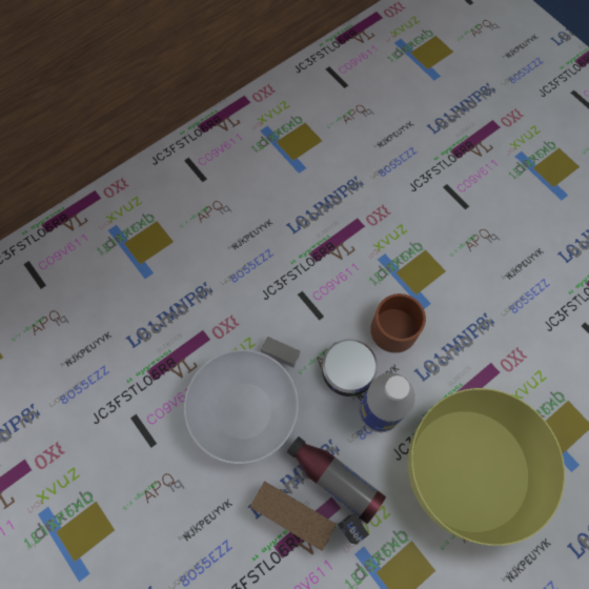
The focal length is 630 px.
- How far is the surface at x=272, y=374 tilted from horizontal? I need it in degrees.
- 49 deg
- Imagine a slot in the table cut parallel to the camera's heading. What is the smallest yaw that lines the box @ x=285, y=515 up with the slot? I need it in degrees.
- 61 deg
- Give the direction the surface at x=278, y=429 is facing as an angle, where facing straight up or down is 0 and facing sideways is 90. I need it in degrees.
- 45 deg
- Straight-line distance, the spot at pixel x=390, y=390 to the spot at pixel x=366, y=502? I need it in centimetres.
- 18.5 cm
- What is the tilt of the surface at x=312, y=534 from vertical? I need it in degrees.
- 90 deg
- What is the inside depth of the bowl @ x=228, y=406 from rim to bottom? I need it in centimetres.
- 4.7 cm
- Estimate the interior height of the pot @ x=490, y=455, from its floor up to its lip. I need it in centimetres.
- 9.4 cm
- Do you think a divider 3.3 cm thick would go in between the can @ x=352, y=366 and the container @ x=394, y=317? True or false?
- false
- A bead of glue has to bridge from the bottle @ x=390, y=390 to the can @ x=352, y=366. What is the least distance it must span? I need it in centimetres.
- 0.6 cm
